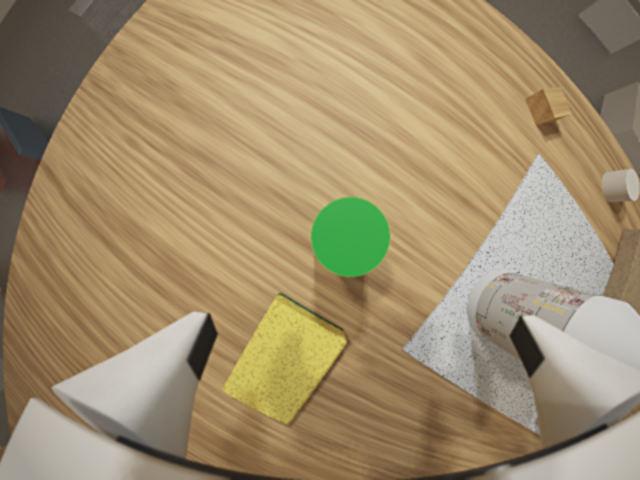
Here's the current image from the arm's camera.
Looking at the bottle seen at (582, 322) and the block seen at (548, 106), what sits nearer the lens is the bottle.
The cylinder seen at (350, 236) sits 4.8 inches from the camera.
Relative to the camera, the spot at pixel (162, 259) sits at a depth of 8.1 inches.
Seen from the camera, the sponge seen at (284, 359) lies at a depth of 7.3 inches.
The cylinder seen at (350, 236) lies at a distance from the sponge seen at (284, 359) of about 4.3 inches.
The spot at pixel (352, 262) sits 4.8 inches from the camera.
